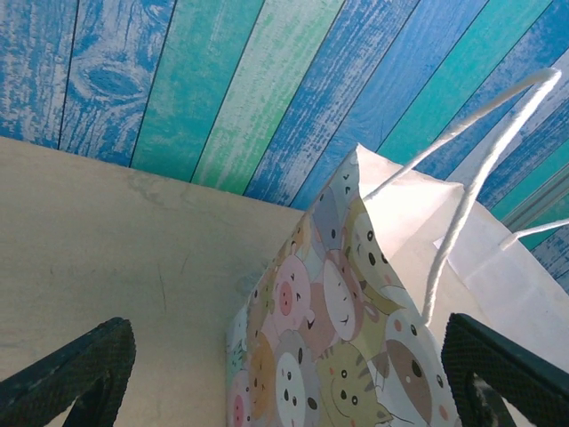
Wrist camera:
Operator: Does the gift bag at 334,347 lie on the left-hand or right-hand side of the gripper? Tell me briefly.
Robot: Right!
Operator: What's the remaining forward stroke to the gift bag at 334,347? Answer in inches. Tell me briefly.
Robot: Approximately 2.8 inches.
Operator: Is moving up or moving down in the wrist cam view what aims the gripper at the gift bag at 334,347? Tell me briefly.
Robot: Down, toward the gift bag at 334,347.
